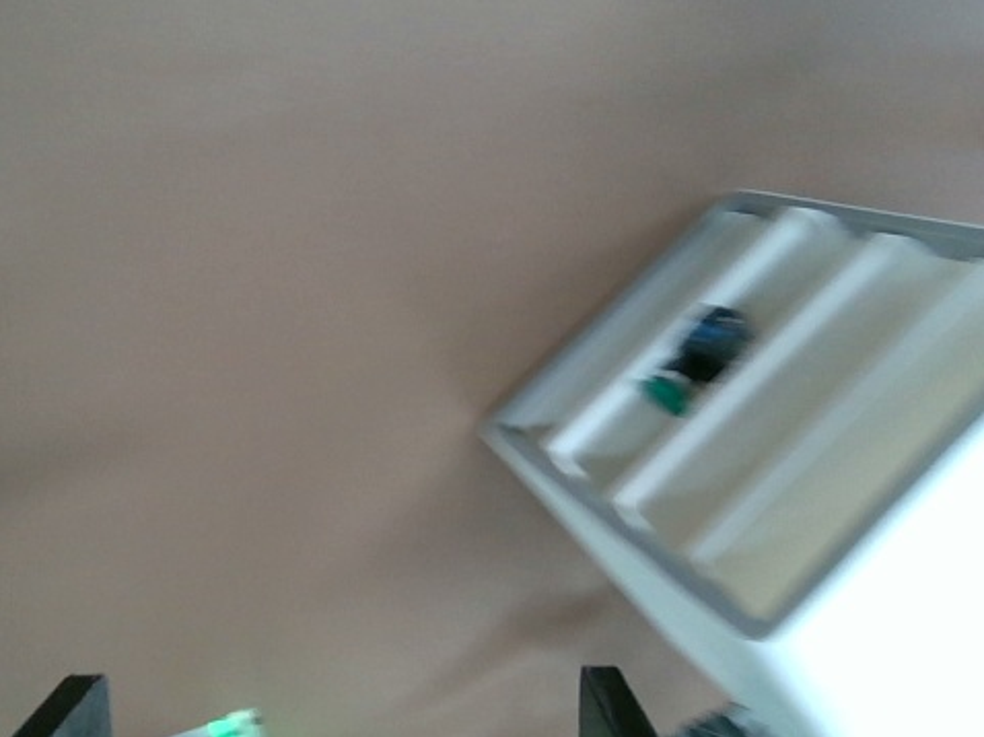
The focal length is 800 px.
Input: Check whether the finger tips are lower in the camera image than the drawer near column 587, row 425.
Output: yes
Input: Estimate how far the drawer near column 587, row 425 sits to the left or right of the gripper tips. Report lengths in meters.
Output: right: 0.139
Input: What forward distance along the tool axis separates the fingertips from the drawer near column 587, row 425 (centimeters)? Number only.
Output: 38.5
